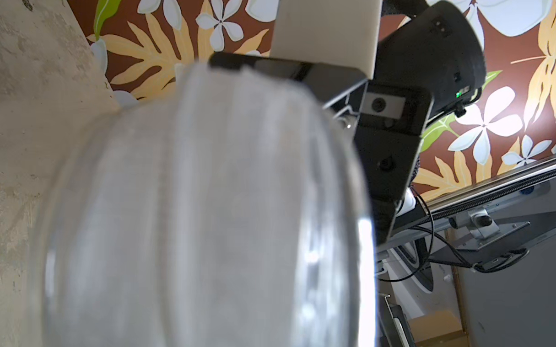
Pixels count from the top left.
(1) distance from camera to the spot at (422, 44)?
a: 32.2cm
b: 20.7cm
Solution: b
(2) If I'm looking through this camera, how far away is the spot at (502, 126)?
a: 49.6cm
b: 75.6cm
c: 32.5cm
Solution: b
(3) quick q: the spot at (7, 152) under 15cm from the cam?
a: No
b: Yes
Solution: a
